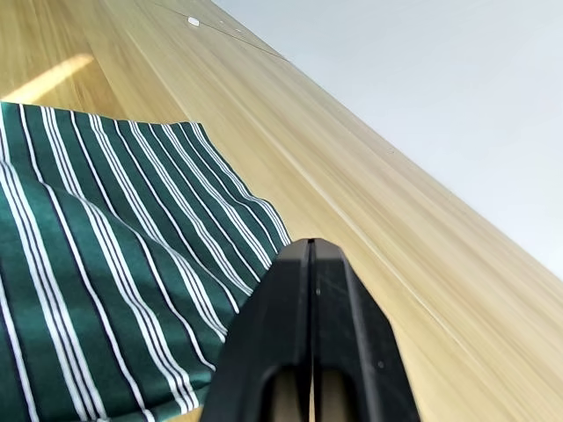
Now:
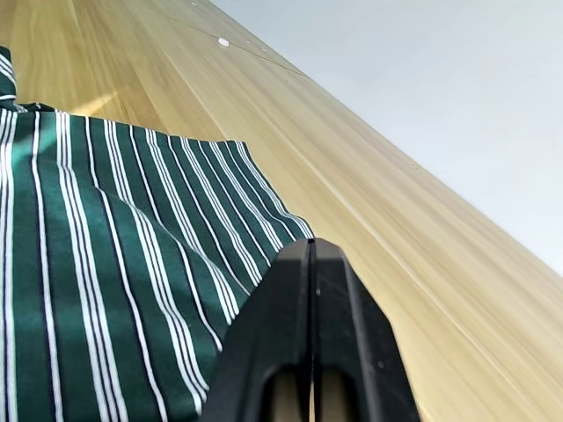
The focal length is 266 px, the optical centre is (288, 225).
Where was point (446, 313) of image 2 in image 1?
[407, 292]
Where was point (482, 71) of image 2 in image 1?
[453, 55]
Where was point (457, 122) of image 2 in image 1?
[429, 107]
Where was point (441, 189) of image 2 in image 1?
[413, 174]
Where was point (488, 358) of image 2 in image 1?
[445, 333]
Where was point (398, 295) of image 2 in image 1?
[361, 276]
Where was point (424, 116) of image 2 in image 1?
[398, 101]
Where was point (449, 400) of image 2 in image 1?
hidden
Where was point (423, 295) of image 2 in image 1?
[386, 276]
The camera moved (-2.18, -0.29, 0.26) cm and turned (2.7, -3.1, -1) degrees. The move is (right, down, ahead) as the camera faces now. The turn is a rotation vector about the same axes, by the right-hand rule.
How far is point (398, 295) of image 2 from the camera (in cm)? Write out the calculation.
In image 1: (361, 276)
Lens distortion: small
Without the rotation = (361, 276) rotated by (-2.7, 3.1, 1) degrees = (377, 292)
Shift in x = 377 − 398 = -21 px
Pixels from centre = 377 − 288 = 89 px
Depth = (focal length × move right − pixels from centre × move ahead) ÷ shift = (266 × (-2.18) − 89 × 0.26) ÷ (-21) = (-579.88 − 23.14) ÷ (-21) = -603.02 ÷ (-21) = 28.7 cm
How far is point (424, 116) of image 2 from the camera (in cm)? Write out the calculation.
In image 1: (398, 101)
Lens distortion: small
Without the rotation = (398, 101) rotated by (-2.7, 3.1, 1) degrees = (415, 115)
Shift in x = 415 − 424 = -9 px, too small to triangulate
Depth ≈ 64.9 cm
